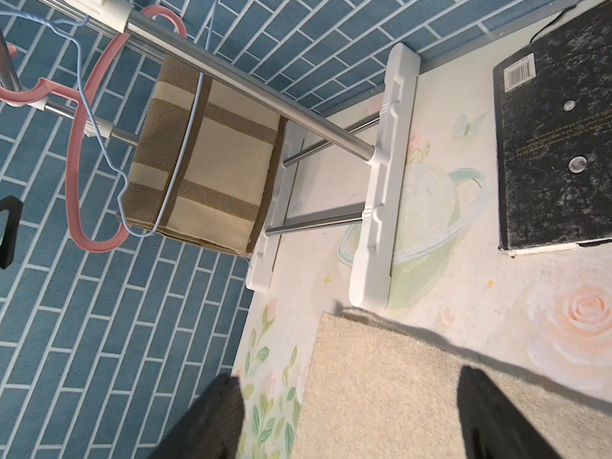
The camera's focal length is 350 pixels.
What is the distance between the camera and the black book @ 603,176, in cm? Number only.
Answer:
28.7
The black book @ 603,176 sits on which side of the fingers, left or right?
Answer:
right
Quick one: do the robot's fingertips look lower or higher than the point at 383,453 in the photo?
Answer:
higher
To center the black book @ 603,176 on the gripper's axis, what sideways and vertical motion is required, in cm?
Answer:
21.6 to the right and 3.3 down
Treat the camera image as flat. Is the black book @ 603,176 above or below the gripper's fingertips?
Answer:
above
